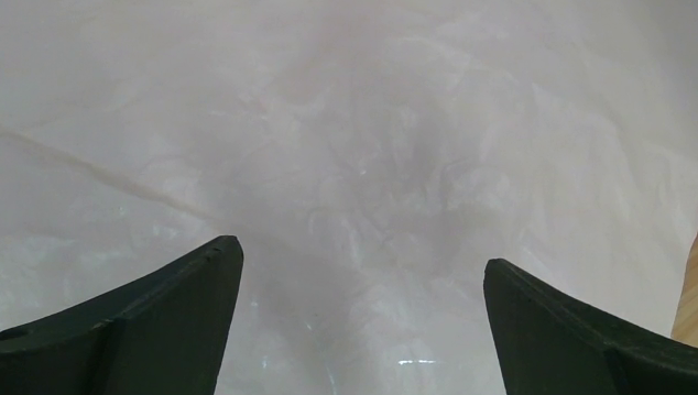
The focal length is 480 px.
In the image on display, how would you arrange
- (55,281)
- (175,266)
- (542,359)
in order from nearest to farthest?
(542,359), (175,266), (55,281)

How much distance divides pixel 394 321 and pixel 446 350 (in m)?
0.031

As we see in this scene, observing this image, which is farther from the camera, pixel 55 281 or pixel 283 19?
pixel 283 19

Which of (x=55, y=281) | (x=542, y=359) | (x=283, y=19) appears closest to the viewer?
(x=542, y=359)

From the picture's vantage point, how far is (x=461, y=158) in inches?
10.40

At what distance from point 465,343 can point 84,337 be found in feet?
0.684

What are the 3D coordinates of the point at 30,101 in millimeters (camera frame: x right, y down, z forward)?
(-166, -50, 248)

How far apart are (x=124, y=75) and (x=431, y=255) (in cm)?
19.0

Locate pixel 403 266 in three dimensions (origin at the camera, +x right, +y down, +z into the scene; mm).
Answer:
(29, 37, 252)

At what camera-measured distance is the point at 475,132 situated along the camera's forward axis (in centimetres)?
26.7

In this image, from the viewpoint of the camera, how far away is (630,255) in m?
0.264

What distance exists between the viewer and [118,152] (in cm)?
24.8

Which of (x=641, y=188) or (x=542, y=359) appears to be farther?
(x=641, y=188)

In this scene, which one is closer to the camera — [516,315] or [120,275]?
[516,315]

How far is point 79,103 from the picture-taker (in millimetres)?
250

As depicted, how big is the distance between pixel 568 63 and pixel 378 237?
0.509 feet

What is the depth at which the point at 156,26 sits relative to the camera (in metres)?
0.260

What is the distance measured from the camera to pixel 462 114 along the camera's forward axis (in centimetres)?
26.8

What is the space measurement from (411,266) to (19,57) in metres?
0.234

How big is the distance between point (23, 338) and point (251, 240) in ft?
0.552

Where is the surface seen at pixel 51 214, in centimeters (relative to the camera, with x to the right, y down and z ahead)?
(-15.0, 0.8, 24.0)

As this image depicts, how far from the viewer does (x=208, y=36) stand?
262 mm

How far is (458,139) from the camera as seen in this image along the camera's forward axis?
26.6 centimetres
